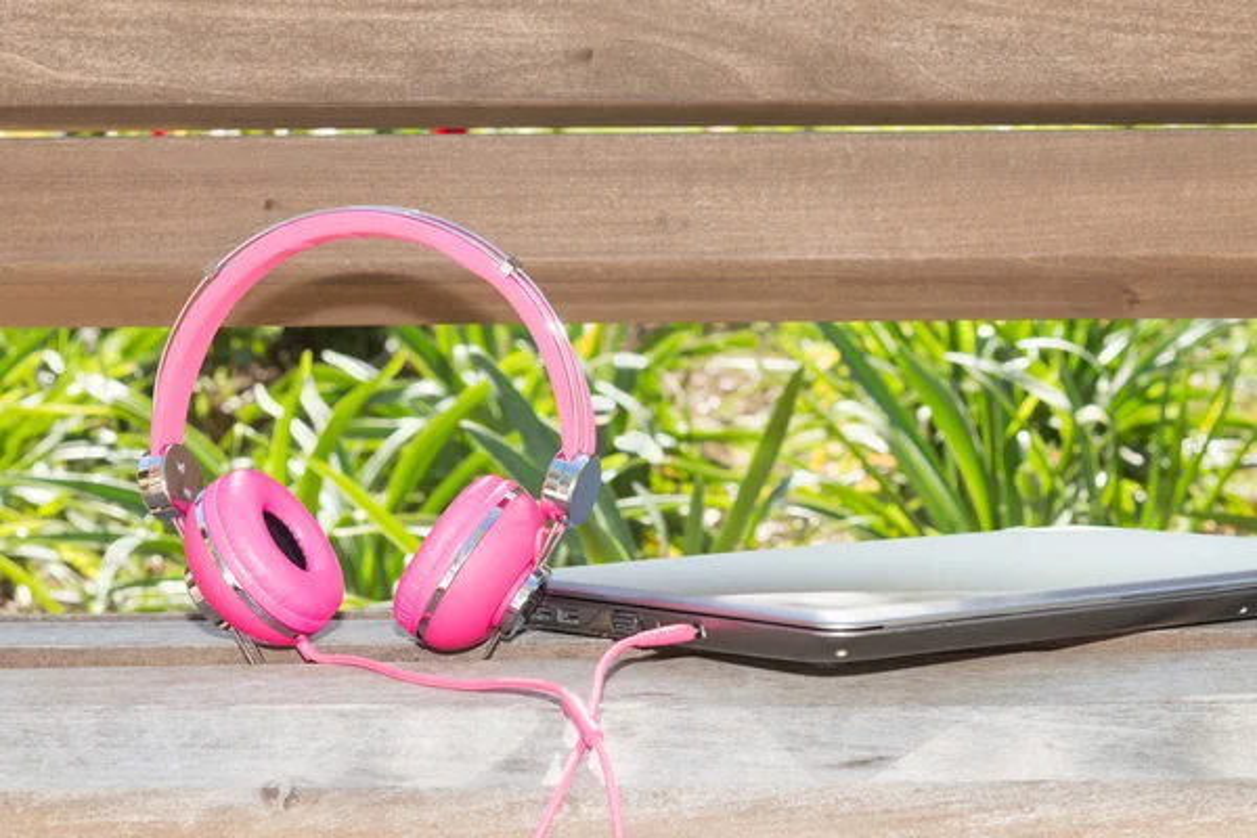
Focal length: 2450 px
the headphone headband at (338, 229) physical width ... 15 cm
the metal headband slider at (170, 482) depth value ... 95 cm
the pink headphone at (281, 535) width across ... 17 cm
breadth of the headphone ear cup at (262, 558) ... 7 cm
